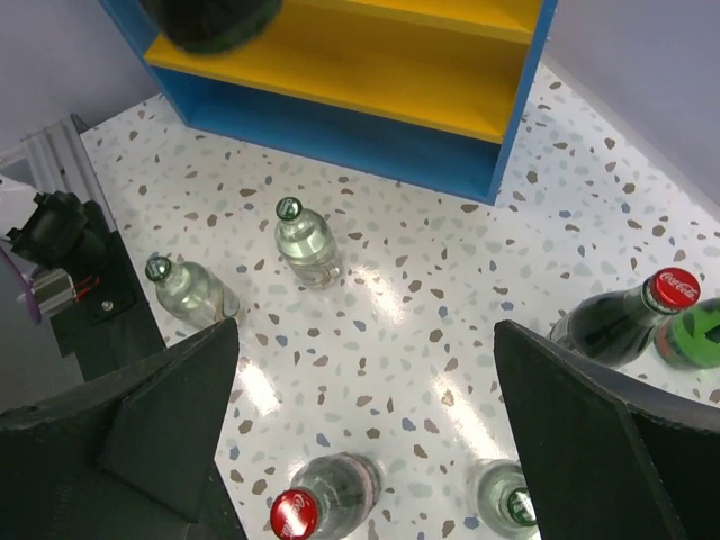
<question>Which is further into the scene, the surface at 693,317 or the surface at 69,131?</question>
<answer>the surface at 69,131</answer>
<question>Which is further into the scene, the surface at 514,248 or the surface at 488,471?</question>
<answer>the surface at 514,248</answer>
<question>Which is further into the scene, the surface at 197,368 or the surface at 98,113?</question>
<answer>the surface at 98,113</answer>
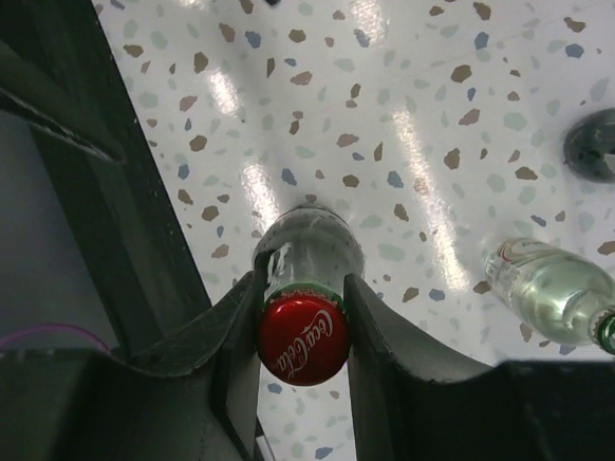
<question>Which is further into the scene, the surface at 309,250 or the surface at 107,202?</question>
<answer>the surface at 107,202</answer>
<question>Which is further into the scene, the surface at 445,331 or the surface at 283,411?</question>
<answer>the surface at 445,331</answer>
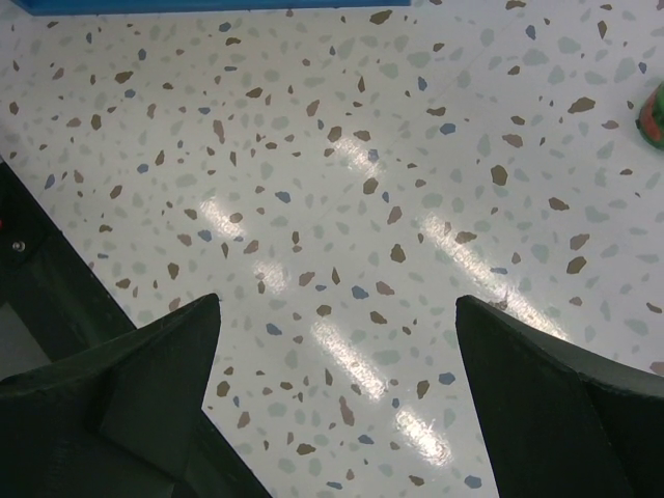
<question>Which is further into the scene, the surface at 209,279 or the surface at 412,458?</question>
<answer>the surface at 209,279</answer>
